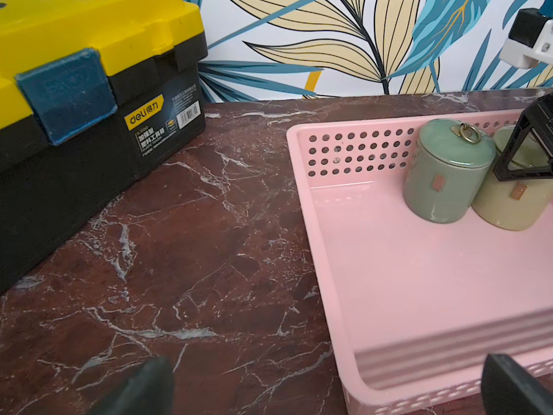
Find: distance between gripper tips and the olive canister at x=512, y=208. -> 33.3 cm
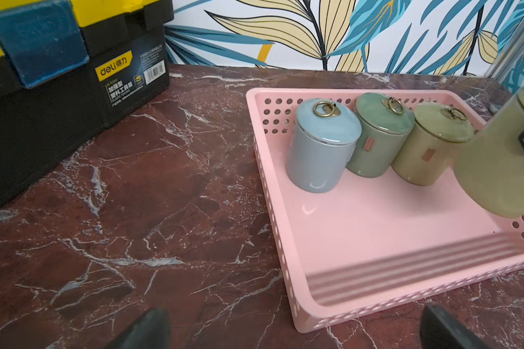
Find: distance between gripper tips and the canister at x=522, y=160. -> 22.6 cm
